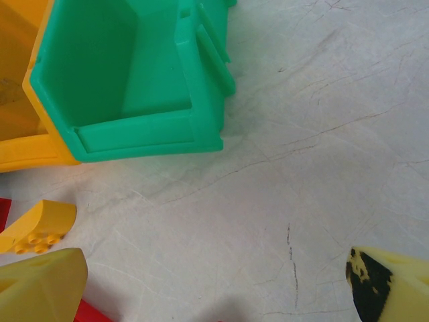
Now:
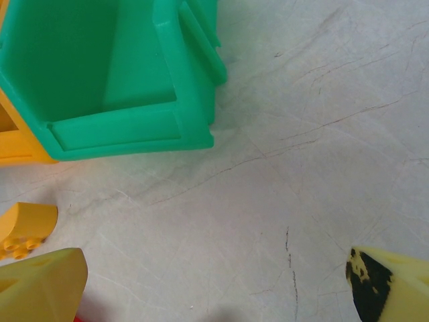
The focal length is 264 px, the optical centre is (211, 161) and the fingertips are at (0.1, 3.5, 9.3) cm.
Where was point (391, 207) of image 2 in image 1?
[381, 205]
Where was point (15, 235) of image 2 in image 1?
[38, 229]
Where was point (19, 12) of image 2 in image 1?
[56, 32]
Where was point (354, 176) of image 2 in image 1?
[349, 177]
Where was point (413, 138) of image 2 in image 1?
[401, 144]
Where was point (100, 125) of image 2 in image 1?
[122, 129]
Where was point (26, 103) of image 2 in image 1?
[58, 110]
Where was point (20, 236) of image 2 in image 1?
[42, 231]
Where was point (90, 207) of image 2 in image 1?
[107, 206]
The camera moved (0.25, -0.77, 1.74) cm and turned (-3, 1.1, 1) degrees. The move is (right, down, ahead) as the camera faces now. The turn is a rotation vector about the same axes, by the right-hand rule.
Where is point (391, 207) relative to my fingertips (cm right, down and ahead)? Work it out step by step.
In image 1: (381, 205)
Lens distortion: small
With the camera's turn undone = (381, 205) rotated by (3, -1.1, -1) degrees = (373, 188)
Shift in y = 188 − 207 = -19 px
Pixels from centre = 188 − 161 = 27 px
Depth = (focal length × move down − pixels from centre × move ahead) ÷ shift = (264 × (-0.77) − 27 × 1.74) ÷ (-19) = (-203.28 − 46.98) ÷ (-19) = -250.26 ÷ (-19) = 13.2 cm
Right of the camera = (x − centre x) × depth ÷ focal length = (391 − 211) × 13.2 ÷ 264 = 9.0 cm
Down from the camera = (y − centre y) × depth ÷ focal length = (207 − 161) × 13.2 ÷ 264 = 2.3 cm
Offset = (right, down, depth) − fingertips = (9.0, 2.3, 13.2) − (0.1, 3.5, 9.3) = (8.9, -1.2, 3.9) cm
If I closed now, would that point be between the fingertips? no
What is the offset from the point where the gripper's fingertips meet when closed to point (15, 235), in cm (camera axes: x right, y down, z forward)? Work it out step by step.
In image 1: (38, 229)
Lens distortion: small
With the camera's turn undone = (38, 229) rotated by (3, -1.1, -1) degrees = (34, 218)
Shift in x = 34 − 15 = 19 px
Pixels from centre = 34 − 211 = -177 px
Depth = (focal length × move right − pixels from centre × move ahead) ÷ shift = (264 × 0.25 − (-177) × 1.74) ÷ 19 = (66 − (-307.98)) ÷ 19 = 373.98 ÷ 19 = 19.7 cm
Right of the camera ≈ -14.8 cm
Down from the camera ≈ 5.5 cm
Offset = (right, down, depth) − fingertips = (-14.8, 5.5, 19.7) − (0.1, 3.5, 9.3) = (-14.9, 2.0, 10.4) cm
If I closed now, would that point be between the fingertips? no
